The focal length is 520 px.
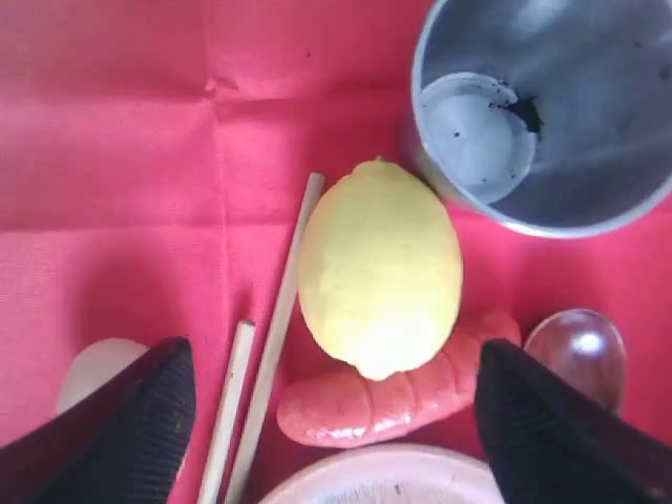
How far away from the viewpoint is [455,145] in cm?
21.0

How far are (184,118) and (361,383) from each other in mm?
121

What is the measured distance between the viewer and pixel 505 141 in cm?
21.0

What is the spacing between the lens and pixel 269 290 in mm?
205

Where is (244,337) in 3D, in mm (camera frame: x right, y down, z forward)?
(-34, 40, 196)

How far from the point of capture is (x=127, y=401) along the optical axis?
8.7 cm

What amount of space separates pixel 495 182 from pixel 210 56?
12.4cm

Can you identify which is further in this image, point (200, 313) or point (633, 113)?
point (200, 313)

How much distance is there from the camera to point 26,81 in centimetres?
19.9

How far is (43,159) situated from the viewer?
19.9cm

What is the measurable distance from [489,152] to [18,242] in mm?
186

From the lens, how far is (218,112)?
204 mm

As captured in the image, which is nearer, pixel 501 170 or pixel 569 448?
pixel 569 448

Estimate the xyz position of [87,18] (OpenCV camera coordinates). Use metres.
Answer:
(-0.095, -0.082, 0.202)

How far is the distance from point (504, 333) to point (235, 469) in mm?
115

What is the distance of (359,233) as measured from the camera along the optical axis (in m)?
0.162

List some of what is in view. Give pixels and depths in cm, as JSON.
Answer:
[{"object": "steel cup", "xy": [546, 117], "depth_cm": 20.1}, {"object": "red cloth", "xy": [127, 138], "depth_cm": 20.2}, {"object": "egg", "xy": [98, 368], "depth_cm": 18.4}, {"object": "plate", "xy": [378, 476], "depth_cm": 19.3}, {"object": "yellow lemon", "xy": [380, 268], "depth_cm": 15.7}, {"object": "sausage", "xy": [389, 403], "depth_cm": 18.1}]

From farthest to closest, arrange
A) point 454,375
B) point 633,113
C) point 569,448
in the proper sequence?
point 454,375
point 633,113
point 569,448
